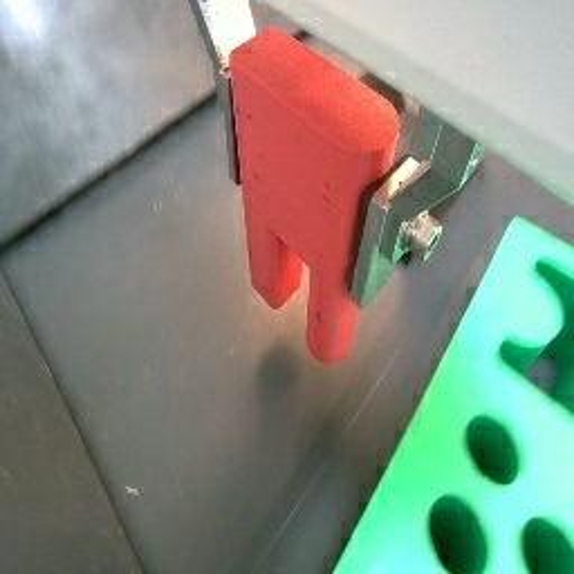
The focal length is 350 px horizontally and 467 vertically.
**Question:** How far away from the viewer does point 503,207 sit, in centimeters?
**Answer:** 27.1 cm

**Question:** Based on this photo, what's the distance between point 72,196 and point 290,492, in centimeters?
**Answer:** 24.6 cm

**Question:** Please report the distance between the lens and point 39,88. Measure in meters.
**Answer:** 0.271 m

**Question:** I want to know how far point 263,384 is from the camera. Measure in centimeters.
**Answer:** 21.0 cm

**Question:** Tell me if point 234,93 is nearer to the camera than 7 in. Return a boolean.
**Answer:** true

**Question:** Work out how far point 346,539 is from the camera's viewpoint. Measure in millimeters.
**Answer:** 172 mm

